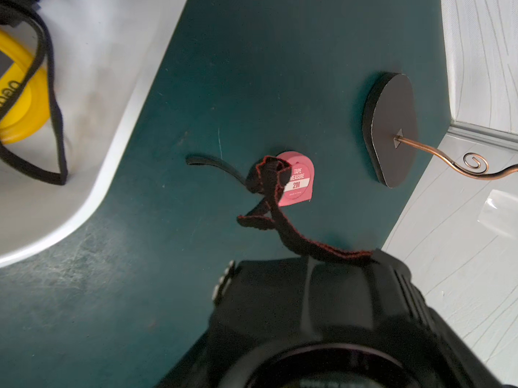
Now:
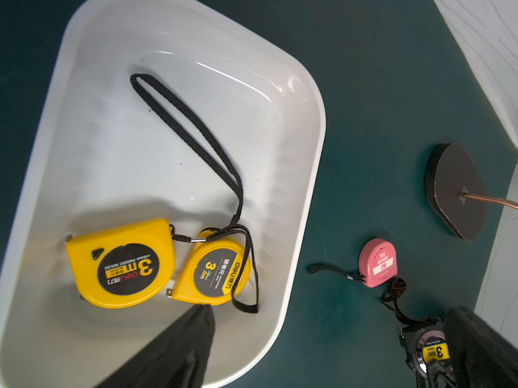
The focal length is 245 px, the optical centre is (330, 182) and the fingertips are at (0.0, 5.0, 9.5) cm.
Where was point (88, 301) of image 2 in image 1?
out of view
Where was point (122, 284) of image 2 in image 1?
out of view
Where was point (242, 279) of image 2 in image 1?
[21, 114]
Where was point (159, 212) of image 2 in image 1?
out of view
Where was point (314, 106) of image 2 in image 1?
out of view
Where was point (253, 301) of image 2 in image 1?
[54, 167]
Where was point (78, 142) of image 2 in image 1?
out of view
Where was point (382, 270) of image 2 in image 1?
[293, 188]
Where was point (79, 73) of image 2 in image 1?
out of view
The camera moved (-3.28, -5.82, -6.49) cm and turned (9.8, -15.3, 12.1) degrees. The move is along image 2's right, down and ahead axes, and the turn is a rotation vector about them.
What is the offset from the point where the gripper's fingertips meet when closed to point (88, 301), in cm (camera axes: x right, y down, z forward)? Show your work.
Same point in image 1: out of view, so can't triangulate
Estimated depth ~ 16.6 cm
Right of the camera ~ -16.5 cm
Down from the camera ~ 7.6 cm
Offset = (right, down, depth) - fingertips = (-16.5, 7.6, 16.6) - (0.0, 5.0, 9.5) = (-16.5, 2.6, 7.1) cm
Would the fingertips close on that exact spot? no
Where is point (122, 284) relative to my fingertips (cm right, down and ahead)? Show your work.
Same point in image 1: out of view, so can't triangulate
Estimated depth ~ 17.3 cm
Right of the camera ~ -14.8 cm
Down from the camera ~ 6.8 cm
Offset = (right, down, depth) - fingertips = (-14.8, 6.8, 17.3) - (0.0, 5.0, 9.5) = (-14.8, 1.8, 7.8) cm
Would the fingertips close on that exact spot? no
